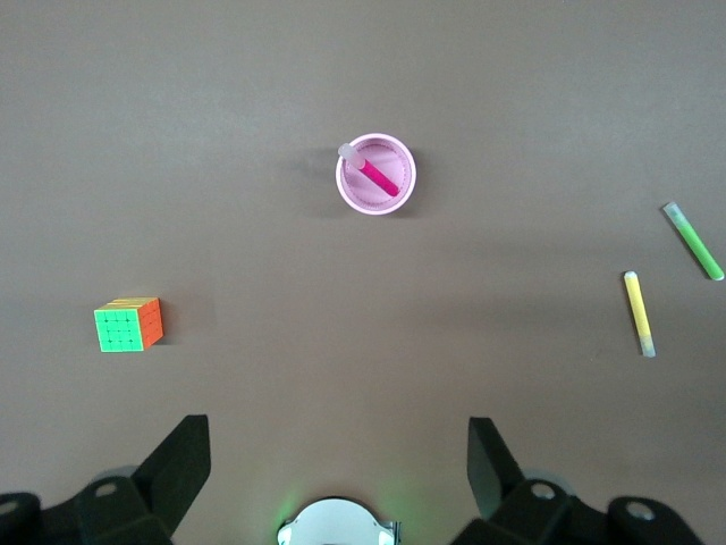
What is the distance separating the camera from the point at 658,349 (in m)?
0.63

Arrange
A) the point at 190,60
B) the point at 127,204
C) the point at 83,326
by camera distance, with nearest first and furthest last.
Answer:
the point at 190,60, the point at 127,204, the point at 83,326

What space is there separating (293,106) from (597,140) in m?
0.40

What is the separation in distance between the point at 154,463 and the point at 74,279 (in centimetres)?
62.5

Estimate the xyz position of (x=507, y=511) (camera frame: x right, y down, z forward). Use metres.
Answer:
(0.032, 0.052, 0.097)

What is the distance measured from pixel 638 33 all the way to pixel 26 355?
0.95 m

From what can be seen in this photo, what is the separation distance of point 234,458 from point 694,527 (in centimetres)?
74.1

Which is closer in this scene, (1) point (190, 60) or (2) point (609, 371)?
(1) point (190, 60)

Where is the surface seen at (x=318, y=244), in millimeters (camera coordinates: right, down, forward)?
(-66, -45, 610)

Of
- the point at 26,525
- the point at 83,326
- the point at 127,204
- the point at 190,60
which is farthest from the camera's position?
the point at 83,326

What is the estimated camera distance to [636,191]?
58.6 cm

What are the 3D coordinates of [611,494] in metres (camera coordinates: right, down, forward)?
(0.389, 0.343, 0.689)

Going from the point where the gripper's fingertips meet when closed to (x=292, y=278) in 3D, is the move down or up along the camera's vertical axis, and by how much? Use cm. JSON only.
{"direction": "up", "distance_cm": 6.0}

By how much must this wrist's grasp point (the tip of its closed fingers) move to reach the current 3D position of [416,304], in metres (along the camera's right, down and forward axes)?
(0.083, -0.023, 0.461)

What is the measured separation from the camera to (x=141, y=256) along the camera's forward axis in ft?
2.02

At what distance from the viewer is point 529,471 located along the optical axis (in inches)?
26.88

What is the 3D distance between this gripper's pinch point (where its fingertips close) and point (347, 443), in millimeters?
549

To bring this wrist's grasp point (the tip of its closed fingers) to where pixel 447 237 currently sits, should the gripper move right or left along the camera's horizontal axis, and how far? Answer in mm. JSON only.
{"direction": "right", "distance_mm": 122}

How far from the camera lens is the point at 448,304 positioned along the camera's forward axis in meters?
0.62

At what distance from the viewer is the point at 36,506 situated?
0.10 meters

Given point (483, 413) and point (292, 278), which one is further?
point (483, 413)

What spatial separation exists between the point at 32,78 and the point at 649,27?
30.96 inches

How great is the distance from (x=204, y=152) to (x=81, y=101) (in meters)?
0.17

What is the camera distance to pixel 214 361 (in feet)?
2.14

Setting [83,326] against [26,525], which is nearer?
[26,525]

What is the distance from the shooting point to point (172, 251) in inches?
24.22

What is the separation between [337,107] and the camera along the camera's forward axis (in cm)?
56.9
